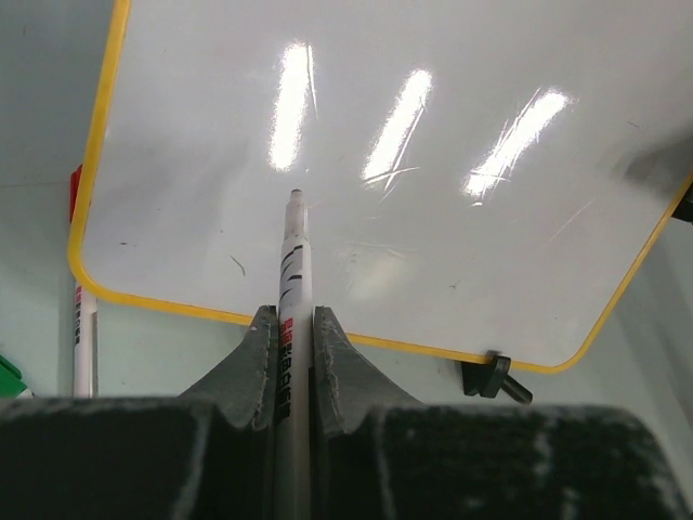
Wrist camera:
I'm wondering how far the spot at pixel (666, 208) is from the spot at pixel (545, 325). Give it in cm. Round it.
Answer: 11 centimetres
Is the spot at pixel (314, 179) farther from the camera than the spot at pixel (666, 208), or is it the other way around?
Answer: the spot at pixel (666, 208)
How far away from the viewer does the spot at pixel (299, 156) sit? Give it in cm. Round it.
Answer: 23 centimetres
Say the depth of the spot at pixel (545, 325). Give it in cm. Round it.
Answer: 33 centimetres
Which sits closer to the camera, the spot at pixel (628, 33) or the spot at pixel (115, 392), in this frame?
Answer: the spot at pixel (115, 392)
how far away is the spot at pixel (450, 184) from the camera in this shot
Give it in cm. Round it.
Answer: 26 centimetres
